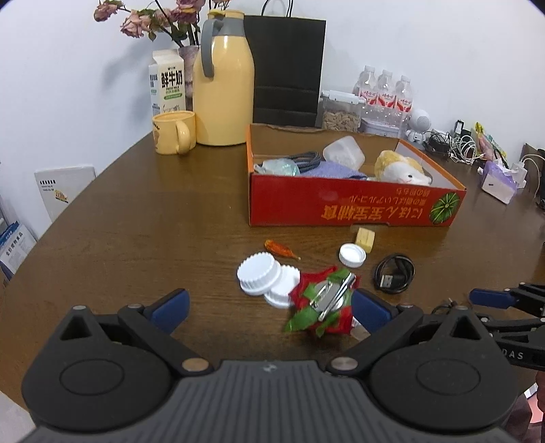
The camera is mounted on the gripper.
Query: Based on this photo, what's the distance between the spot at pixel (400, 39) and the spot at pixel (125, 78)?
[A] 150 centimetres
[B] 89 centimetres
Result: [B] 89 centimetres
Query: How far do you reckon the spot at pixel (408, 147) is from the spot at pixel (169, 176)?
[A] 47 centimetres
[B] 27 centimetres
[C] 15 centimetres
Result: [A] 47 centimetres
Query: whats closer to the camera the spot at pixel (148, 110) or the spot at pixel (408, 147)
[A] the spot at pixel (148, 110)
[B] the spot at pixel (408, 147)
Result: [B] the spot at pixel (408, 147)
